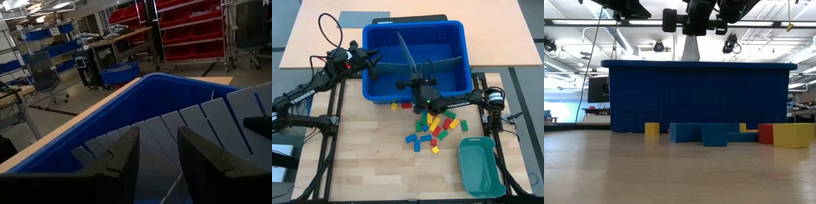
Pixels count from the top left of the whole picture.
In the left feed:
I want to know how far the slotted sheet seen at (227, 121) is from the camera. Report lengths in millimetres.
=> about 233 millimetres
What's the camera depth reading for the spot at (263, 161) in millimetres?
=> about 230 millimetres
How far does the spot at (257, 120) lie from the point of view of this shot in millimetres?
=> about 210 millimetres
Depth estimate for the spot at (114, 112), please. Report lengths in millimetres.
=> about 476 millimetres
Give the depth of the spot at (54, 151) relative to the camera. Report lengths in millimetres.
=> about 352 millimetres
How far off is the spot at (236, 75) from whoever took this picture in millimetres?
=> about 2915 millimetres
